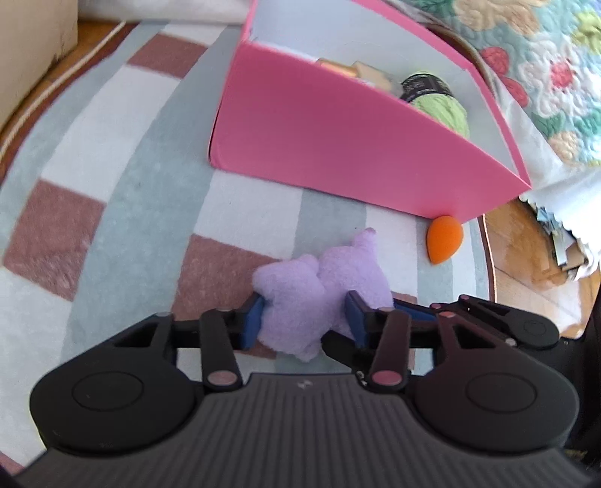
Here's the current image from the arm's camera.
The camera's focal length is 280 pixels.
The surface at x=73, y=137 sits 150 millimeters from the camera.
In camera coordinates, the surface at x=414, y=261 has a depth of 262 millimeters.
The surface at x=419, y=75 is at a depth of 291 millimeters.
Along the camera's viewing axis, the surface at x=112, y=142 is 166 millimeters out.
Of the surface at x=181, y=176 and the surface at x=238, y=389, the camera is closer to the surface at x=238, y=389.
